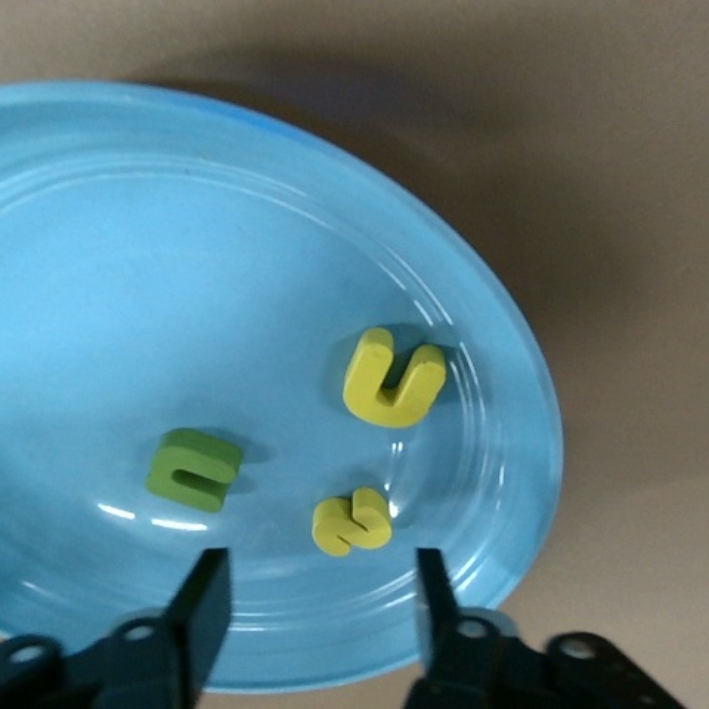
Q: Determine, in the wrist camera frame, whether the TCP must shift up or down to point straight at the blue plate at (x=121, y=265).
A: Up.
Q: How far must the arm move sideways so the gripper is aligned with the blue plate? Roughly is fine. Say it as you would aloud.
A: Left five centimetres.
